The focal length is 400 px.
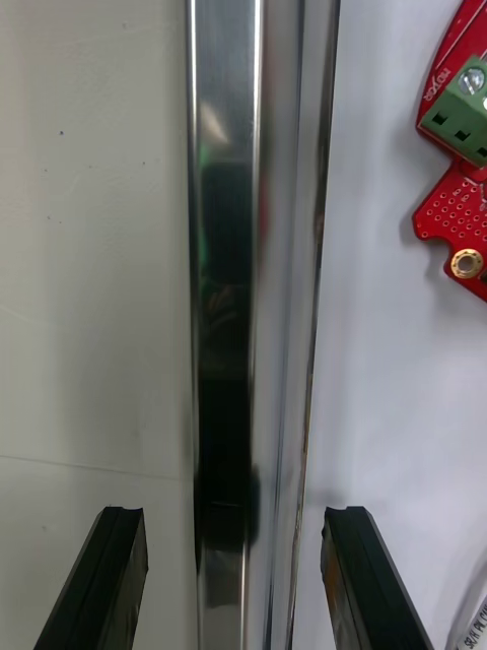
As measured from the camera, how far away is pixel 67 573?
139mm

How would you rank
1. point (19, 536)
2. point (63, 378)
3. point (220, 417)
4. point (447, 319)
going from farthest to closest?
point (19, 536)
point (63, 378)
point (447, 319)
point (220, 417)

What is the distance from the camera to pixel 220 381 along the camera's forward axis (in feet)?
0.229

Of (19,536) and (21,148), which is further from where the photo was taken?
(19,536)

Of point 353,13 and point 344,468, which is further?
point 344,468

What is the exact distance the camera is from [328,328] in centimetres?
9.6

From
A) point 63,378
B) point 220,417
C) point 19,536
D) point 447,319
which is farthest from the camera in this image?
point 19,536

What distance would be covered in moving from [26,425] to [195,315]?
8.4cm

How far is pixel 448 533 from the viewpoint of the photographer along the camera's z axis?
11.0 centimetres

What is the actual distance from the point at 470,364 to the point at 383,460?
0.109ft

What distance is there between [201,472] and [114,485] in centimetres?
6.1

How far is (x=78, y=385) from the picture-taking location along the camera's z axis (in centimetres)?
11.3

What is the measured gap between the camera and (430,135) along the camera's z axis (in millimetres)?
78

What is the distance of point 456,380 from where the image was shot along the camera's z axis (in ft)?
0.317

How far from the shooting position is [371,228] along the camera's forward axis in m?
0.088

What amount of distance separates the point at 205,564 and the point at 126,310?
62 millimetres

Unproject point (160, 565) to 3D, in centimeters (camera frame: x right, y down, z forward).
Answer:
(-2.4, 8.0, 13.1)

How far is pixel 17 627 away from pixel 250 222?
0.180 metres

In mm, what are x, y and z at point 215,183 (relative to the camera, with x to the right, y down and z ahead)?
(-3, -21, 60)

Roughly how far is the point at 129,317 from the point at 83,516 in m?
0.072

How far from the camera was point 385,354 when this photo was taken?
9.7cm

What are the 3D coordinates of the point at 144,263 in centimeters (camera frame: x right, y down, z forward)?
(-2.2, -1.5, 9.9)

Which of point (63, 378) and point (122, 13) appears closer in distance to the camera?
point (122, 13)
